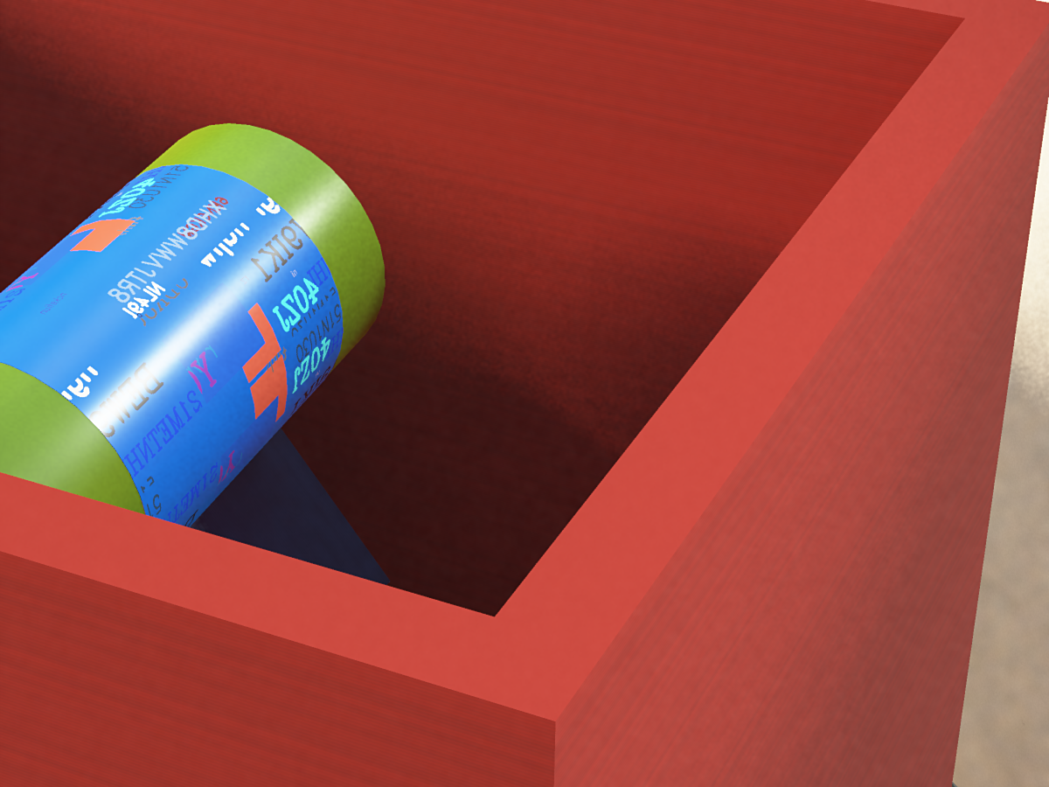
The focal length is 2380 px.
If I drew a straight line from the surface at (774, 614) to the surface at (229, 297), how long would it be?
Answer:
approximately 11.1 cm
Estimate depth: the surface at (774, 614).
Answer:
approximately 30.3 cm
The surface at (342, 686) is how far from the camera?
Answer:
approximately 24.2 cm
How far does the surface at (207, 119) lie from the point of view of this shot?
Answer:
approximately 45.6 cm
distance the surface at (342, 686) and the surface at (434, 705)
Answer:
approximately 1.0 cm
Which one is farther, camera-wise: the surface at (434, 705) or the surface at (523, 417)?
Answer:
the surface at (523, 417)
